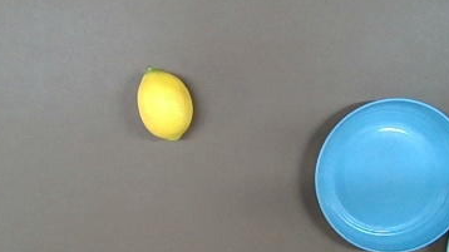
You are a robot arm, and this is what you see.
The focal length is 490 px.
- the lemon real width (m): 0.071
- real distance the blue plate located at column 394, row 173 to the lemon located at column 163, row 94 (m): 0.315
